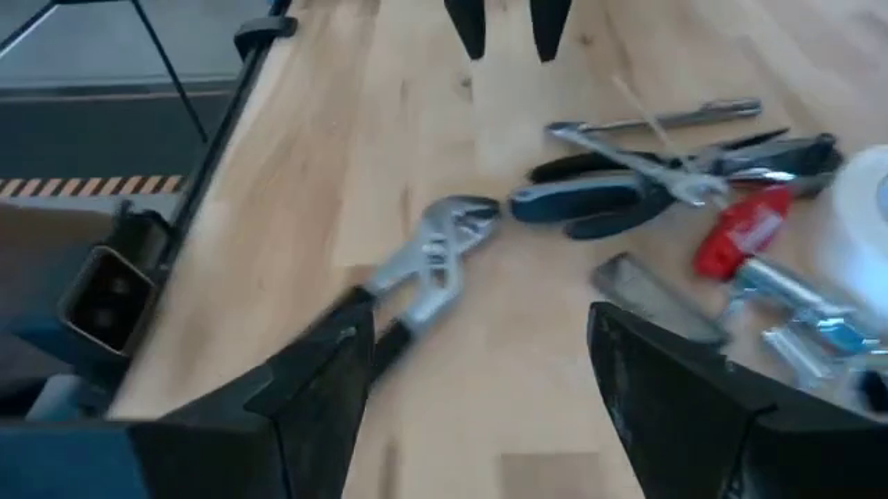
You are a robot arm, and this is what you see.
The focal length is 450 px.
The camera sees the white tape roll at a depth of 20.2 cm.
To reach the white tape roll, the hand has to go right.
